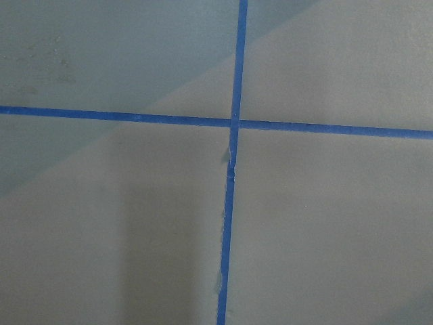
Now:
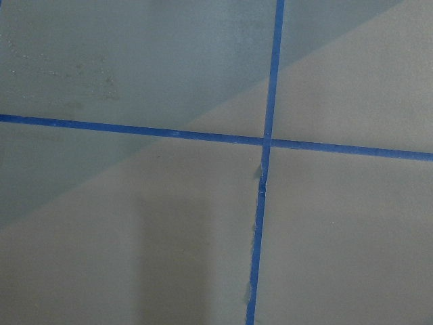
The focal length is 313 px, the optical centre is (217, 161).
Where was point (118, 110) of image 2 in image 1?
[74, 94]
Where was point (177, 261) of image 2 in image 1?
[144, 252]
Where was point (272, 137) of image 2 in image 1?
[241, 117]
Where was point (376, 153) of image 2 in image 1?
[350, 131]
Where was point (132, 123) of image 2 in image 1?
[91, 108]
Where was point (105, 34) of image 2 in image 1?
[57, 12]
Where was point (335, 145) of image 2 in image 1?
[307, 125]
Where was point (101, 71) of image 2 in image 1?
[55, 52]
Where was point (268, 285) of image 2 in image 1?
[240, 273]
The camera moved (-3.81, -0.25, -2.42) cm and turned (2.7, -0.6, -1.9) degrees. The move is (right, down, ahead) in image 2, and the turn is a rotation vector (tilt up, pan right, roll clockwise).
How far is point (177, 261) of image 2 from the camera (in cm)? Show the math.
In image 1: (144, 252)
Lens distortion: small
With the camera's turn undone = (144, 252) rotated by (-2.7, 0.6, 1.9) degrees = (143, 266)
Parallax in x = 143 − 177 = -34 px
Pixels from centre = 143 − 217 = -74 px
Depth = (focal length × move right − pixels from centre × move ahead) / parallax = (313 × (-3.81) − (-74) × (-2.42)) / (-34) = (-1192.53 − 179.08) / (-34) = -1371.61 / (-34) = 40.3 cm
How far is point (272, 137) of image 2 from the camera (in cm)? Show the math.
In image 1: (241, 117)
Lens distortion: small
With the camera's turn undone = (241, 117) rotated by (-2.7, 0.6, 1.9) degrees = (245, 133)
Parallax in x = 245 − 272 = -27 px
Pixels from centre = 245 − 217 = 28 px
Depth = (focal length × move right − pixels from centre × move ahead) / parallax = (313 × (-3.81) − 28 × (-2.42)) / (-27) = (-1192.53 − (-67.76)) / (-27) = -1124.77 / (-27) = 41.7 cm
